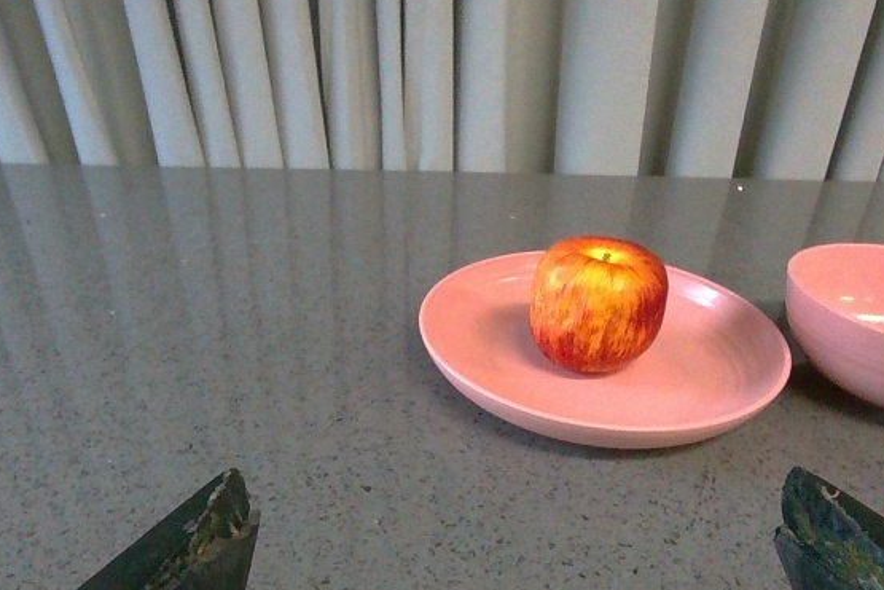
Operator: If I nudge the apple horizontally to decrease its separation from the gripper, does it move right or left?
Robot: left
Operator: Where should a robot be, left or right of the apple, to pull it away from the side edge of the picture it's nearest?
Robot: left
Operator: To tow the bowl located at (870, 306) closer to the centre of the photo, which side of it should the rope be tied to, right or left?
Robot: left
